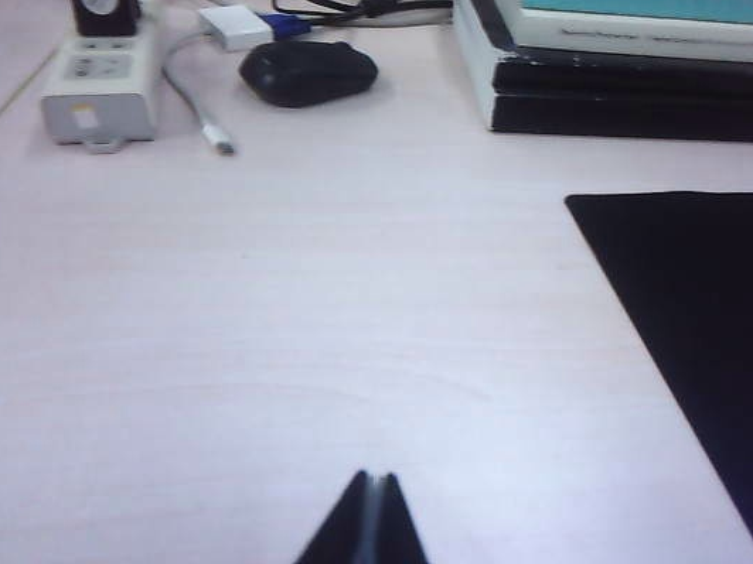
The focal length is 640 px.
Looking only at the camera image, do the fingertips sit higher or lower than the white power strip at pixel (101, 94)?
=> lower
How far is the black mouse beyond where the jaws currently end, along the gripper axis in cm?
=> about 35.7 centimeters
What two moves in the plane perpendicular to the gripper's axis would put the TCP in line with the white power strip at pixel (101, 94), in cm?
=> 18.1 centimeters to the left, 3.0 centimeters down
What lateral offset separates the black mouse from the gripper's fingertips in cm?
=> 9.3 centimeters to the left
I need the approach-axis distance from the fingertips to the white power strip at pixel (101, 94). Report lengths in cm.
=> about 28.3 centimeters
